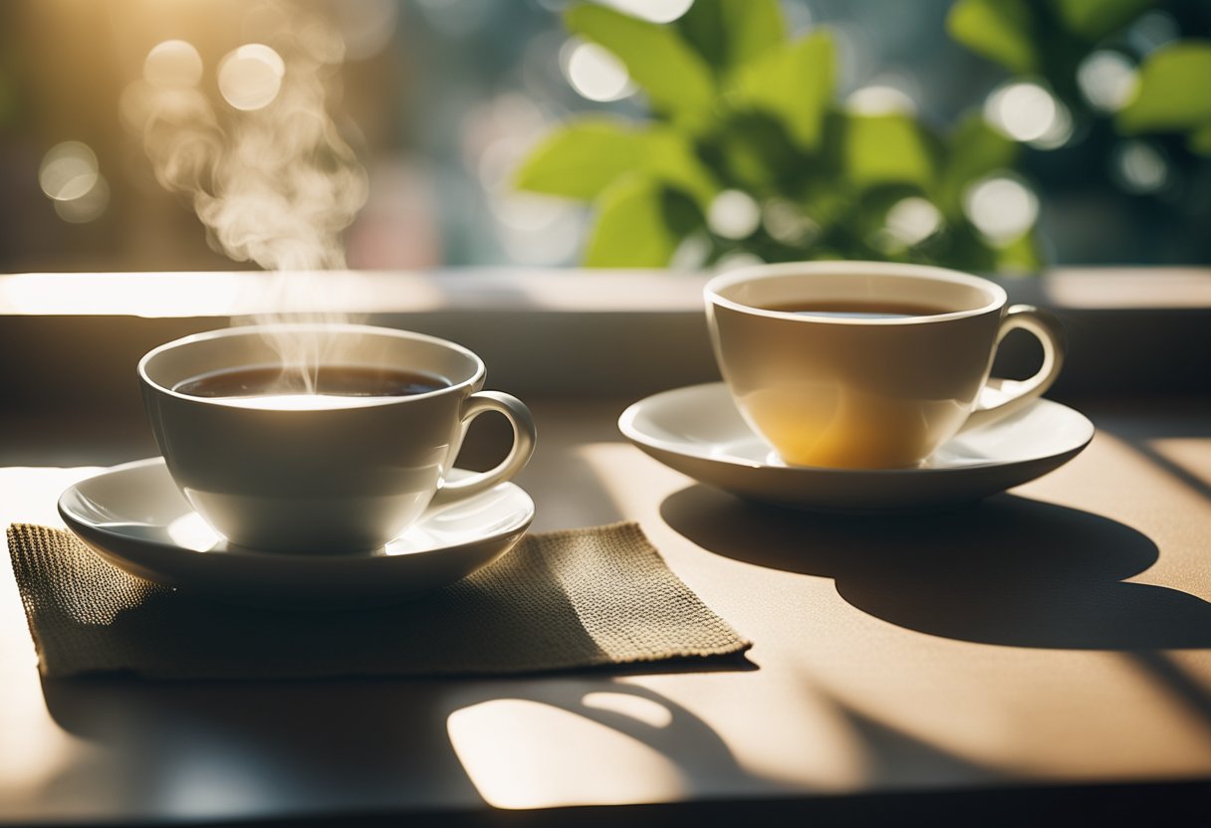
Input: How long is the burlap napkin physically? Give it in inches.
Output: 8.2
Input: How long is the ceramic rim of cup located at (323, 329) in actual size? Give it in inches.
Output: 4.4
Input: what length is the white saucer located at (299, 581)
Give it in inches.
Output: 5.2
Input: So which is larger, the white teacup located at (320, 437) or else the saucer rim located at (270, 553)?
Output: saucer rim
